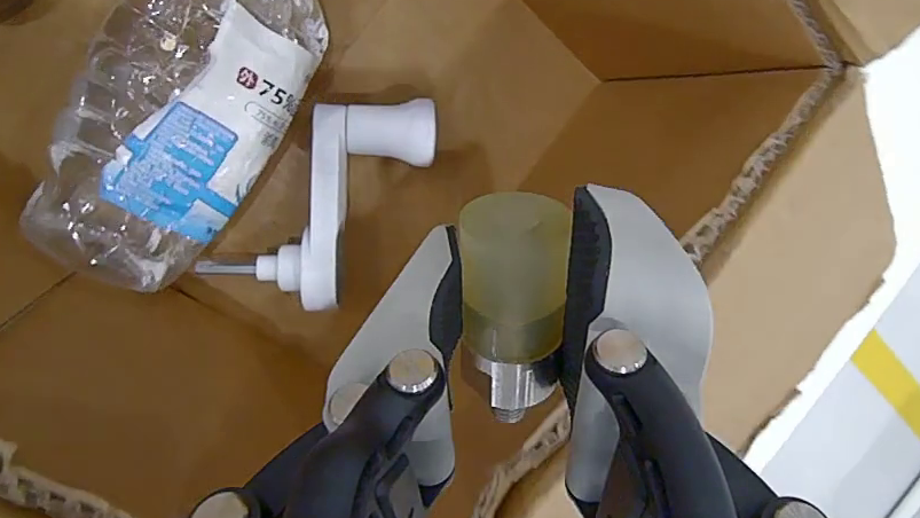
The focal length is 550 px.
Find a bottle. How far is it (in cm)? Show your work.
Position in the image: (195, 77)
Opposite edges: (105, 22), (287, 126)
Apparent size = sqrt((287 - 105)^2 + (126 - 22)^2) = 210 px
Physical size ≈ 8.2 cm
Depth = focal length * physical size / apparent size = 550 * 8.2 / 210 = 21.5 cm
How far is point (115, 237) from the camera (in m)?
0.213
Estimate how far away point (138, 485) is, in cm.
16.1
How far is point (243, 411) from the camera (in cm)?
22.8
